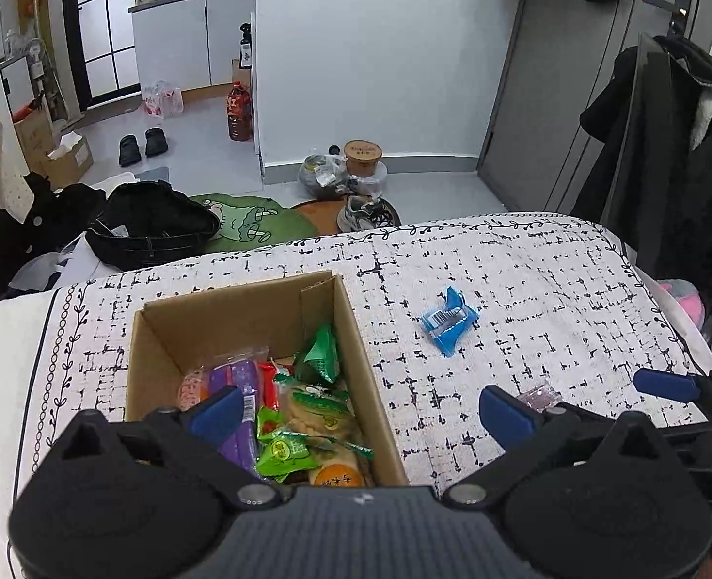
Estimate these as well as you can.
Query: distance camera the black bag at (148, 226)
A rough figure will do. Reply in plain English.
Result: Approximately 85 cm.
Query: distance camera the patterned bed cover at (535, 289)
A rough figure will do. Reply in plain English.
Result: Approximately 37 cm.
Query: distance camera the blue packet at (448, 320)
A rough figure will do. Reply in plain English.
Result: Approximately 32 cm.
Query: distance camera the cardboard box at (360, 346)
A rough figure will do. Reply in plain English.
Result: Approximately 22 cm.
